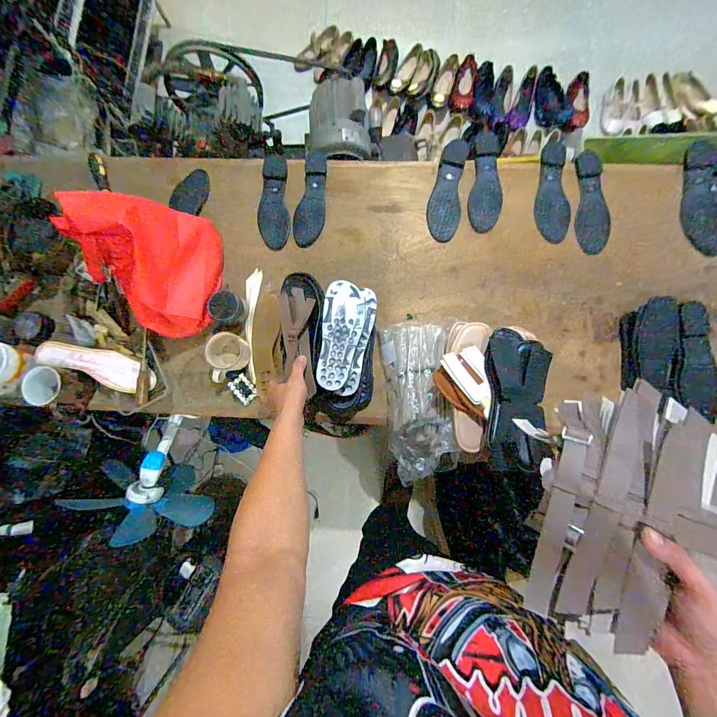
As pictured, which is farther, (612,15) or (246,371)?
(612,15)

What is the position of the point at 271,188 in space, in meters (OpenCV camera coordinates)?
(-0.215, -0.421, 0.859)

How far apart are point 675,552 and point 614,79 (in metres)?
2.04

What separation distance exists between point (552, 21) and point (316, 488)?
2.35 metres

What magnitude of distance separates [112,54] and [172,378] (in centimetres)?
143.2

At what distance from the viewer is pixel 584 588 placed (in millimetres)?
392

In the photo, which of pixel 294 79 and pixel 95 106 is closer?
pixel 95 106

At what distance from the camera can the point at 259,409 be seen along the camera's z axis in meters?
0.80

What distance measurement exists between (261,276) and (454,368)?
1.622 feet

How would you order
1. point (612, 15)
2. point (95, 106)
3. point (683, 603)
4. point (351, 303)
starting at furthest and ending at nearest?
point (612, 15)
point (95, 106)
point (351, 303)
point (683, 603)

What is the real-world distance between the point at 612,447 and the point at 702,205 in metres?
0.83

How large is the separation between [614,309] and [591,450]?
519 mm

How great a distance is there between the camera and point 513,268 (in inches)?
31.98

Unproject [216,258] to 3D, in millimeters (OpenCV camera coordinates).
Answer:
(-331, -233, 805)

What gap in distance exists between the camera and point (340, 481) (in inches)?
54.36

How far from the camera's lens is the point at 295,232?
83.6 centimetres

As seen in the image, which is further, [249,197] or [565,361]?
[249,197]

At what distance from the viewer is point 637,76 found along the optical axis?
1522 millimetres

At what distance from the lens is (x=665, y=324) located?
0.77 meters

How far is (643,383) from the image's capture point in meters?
0.45

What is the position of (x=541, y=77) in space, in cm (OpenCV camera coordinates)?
(80.5, -123.7, 152.7)

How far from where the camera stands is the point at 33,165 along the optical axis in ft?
3.49

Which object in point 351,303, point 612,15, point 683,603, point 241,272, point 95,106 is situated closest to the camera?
point 683,603
